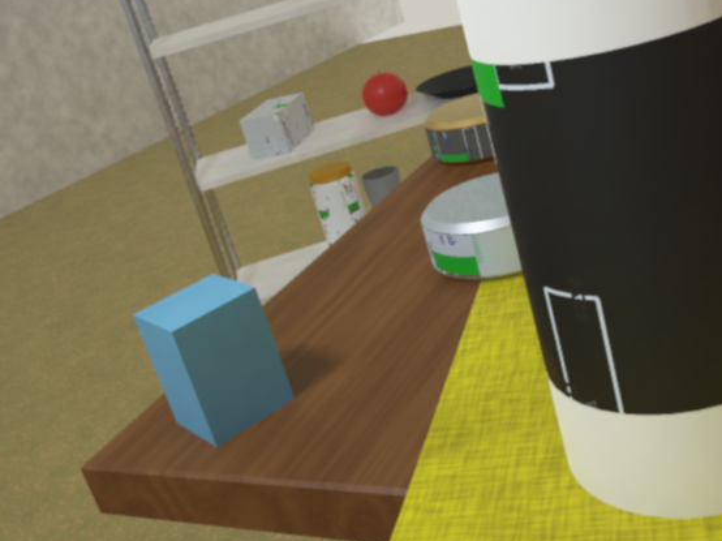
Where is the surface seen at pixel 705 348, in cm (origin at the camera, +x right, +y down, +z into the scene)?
(10.3, 2.3, 28.2)

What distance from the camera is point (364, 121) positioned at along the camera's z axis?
168.7 centimetres

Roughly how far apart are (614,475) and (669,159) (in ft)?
0.370

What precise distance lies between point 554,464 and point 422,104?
4.523 feet

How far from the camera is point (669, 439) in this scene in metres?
0.296

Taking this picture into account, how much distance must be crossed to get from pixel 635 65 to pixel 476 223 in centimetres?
25.6

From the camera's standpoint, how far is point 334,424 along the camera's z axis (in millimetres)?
427

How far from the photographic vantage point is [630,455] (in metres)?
0.306

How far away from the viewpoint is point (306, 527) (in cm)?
40.3

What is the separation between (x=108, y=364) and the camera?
88.35 inches

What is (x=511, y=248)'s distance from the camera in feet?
1.651

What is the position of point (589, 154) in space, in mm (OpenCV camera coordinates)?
(64, -32, 265)

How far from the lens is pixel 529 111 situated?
27.0 centimetres

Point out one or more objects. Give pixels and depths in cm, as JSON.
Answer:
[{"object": "block", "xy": [215, 357], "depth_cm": 43.1}]

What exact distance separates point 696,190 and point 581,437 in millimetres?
99
